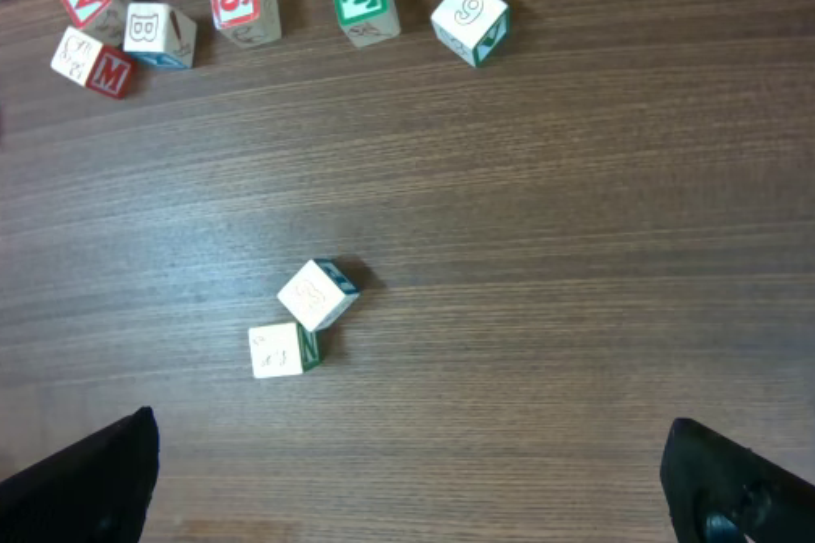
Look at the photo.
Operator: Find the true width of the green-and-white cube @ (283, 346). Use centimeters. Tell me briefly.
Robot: Maybe 3.7cm.
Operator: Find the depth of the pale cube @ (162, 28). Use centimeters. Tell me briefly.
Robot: It's 31.8cm away.
